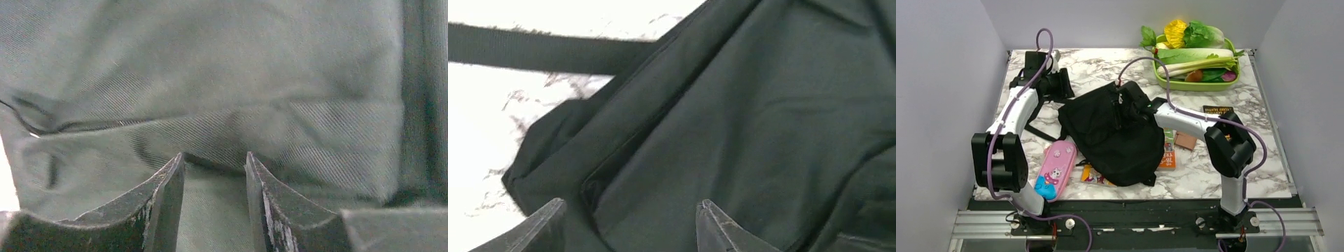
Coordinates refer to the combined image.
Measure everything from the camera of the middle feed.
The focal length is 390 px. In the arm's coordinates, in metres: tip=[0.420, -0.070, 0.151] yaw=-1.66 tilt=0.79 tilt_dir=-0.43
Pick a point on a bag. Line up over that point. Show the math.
Bag: pixel (754, 115)
Spot straight below the gripper: (589, 167)
Gap right in the picture ≈ 0.119 m
Gap up in the picture ≈ 0.032 m
Picture right, in the arm's axes = (cos(yaw), sin(yaw)) = (cos(-1.66), sin(-1.66)) = (-0.089, -0.996)
Picture up, in the arm's axes = (-sin(yaw), cos(yaw)) = (0.996, -0.089)
Move = gap right * picture right + gap up * picture up = 0.119 * (-0.089, -0.996) + 0.032 * (0.996, -0.089) = (0.021, -0.121) m
New position = tip + move = (0.420, -0.070) + (0.021, -0.121) = (0.441, -0.191) m
Length of the move = sqrt(0.021^2 + (-0.121)^2) = 0.123 m
Lined up before the move (within 0.02 m)? 0.123 >= 0.02, so no
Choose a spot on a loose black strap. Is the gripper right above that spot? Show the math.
Loose black strap: pixel (528, 48)
Spot straight below the gripper: (589, 167)
Gap right in the picture ≈ -0.032 m
Gap up in the picture ≈ 0.075 m
Picture right, in the arm's axes = (cos(yaw), sin(yaw)) = (cos(-1.66), sin(-1.66)) = (-0.089, -0.996)
Picture up, in the arm's axes = (-sin(yaw), cos(yaw)) = (0.996, -0.089)
Move = gap right * picture right + gap up * picture up = -0.032 * (-0.089, -0.996) + 0.075 * (0.996, -0.089) = (0.078, 0.025) m
New position = tip + move = (0.420, -0.070) + (0.078, 0.025) = (0.498, -0.045) m
Length of the move = sqrt(0.078^2 + 0.025^2) = 0.082 m
Lined up (within 0.02 m)? 0.082 >= 0.02, so no
